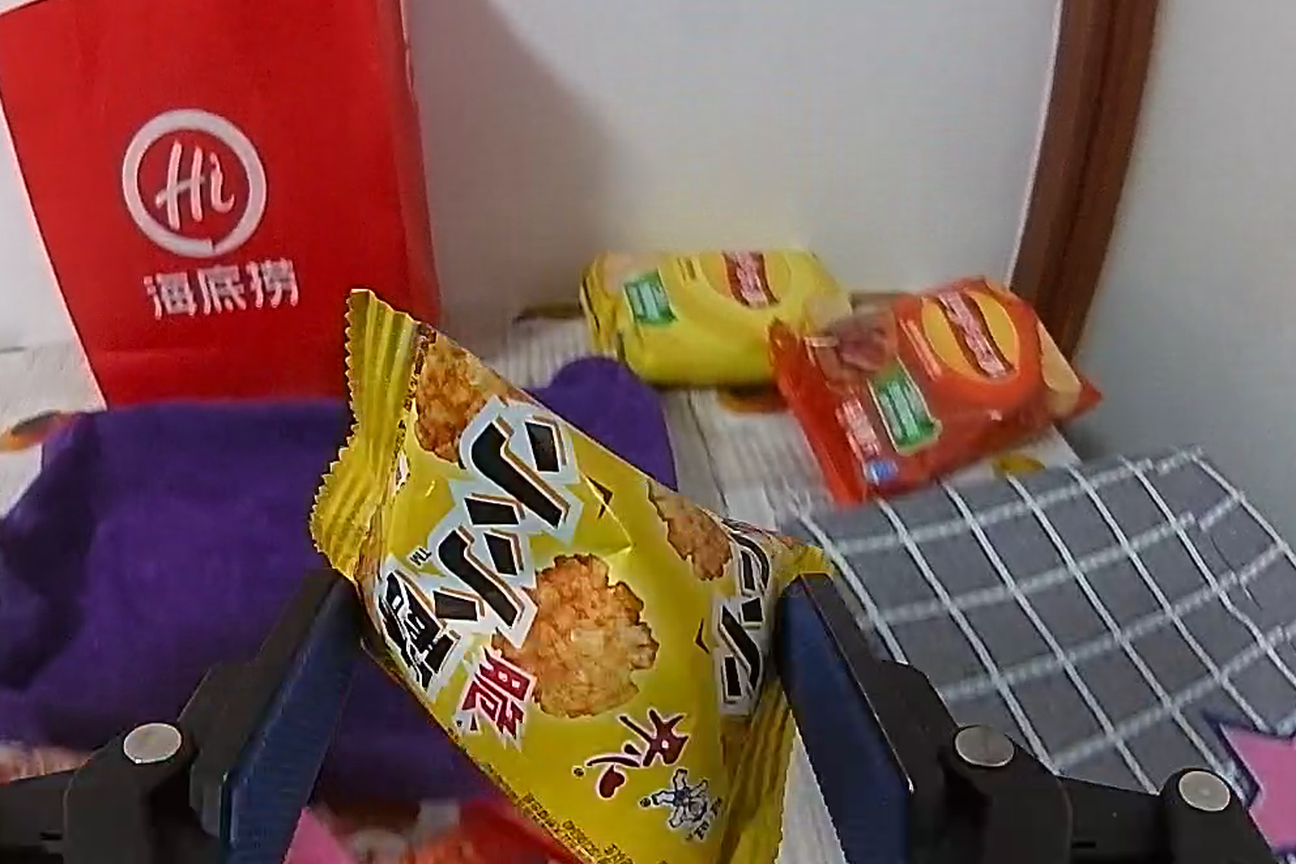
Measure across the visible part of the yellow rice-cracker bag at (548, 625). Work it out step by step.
Real size: about 4.3 cm
Endpoints: (471, 759), (638, 470)
Size in the image = sqrt((638 - 471)^2 + (759 - 470)^2) = 334 px
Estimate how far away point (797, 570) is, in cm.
11.5
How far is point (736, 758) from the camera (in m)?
0.094
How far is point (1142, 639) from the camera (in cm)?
27.9
